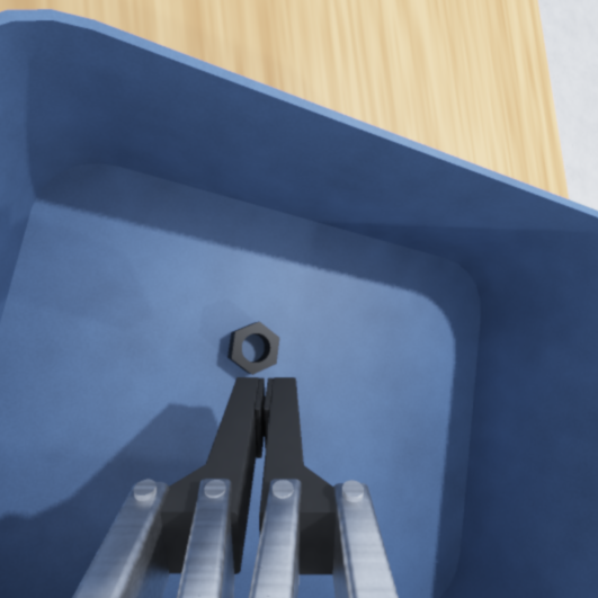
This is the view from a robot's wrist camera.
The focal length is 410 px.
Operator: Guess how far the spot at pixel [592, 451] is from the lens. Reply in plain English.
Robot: From the viewpoint of this photo, the spot at pixel [592, 451] is 157 millimetres away.
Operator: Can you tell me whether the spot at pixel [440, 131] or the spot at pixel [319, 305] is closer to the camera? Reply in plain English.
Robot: In the comparison between the spot at pixel [440, 131] and the spot at pixel [319, 305], the closer to the camera is the spot at pixel [319, 305].
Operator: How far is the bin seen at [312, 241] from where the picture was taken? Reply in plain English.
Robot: The camera sees the bin seen at [312, 241] at a depth of 194 millimetres.
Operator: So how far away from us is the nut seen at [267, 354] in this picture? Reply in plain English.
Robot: From the lens, the nut seen at [267, 354] is about 174 millimetres away.
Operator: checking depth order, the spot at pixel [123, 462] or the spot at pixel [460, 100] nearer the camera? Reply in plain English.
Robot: The spot at pixel [123, 462] and the spot at pixel [460, 100] differ in depth, and the closer of them is the spot at pixel [123, 462].
